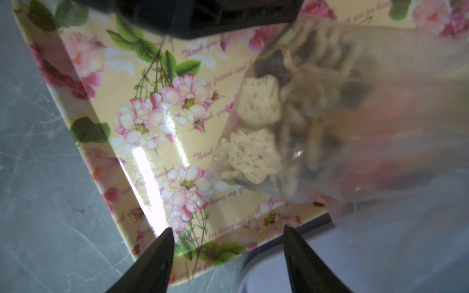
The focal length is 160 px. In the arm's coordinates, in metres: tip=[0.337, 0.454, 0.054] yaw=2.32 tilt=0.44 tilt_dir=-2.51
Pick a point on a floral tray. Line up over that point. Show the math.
Floral tray: at (149, 76)
Where the gripper would land: (228, 212)
Gap right in the picture ~ -0.057 m
Gap up in the picture ~ 0.094 m
Picture right, in the arm's axes = (cos(yaw), sin(yaw)) = (cos(2.32), sin(2.32)) = (-0.681, 0.732)
Picture up, in the arm's axes = (-sin(yaw), cos(yaw)) = (-0.732, -0.681)
Move = gap right * picture right + gap up * picture up = -0.057 * (-0.681, 0.732) + 0.094 * (-0.732, -0.681) = (-0.030, -0.106) m
New position = tip + move = (0.337, 0.454) + (-0.030, -0.106) = (0.307, 0.348) m
Length of the move = sqrt((-0.030)**2 + (-0.106)**2) = 0.110 m
Lined up to begin with (within 0.02 m)? 0.110 >= 0.02, so no
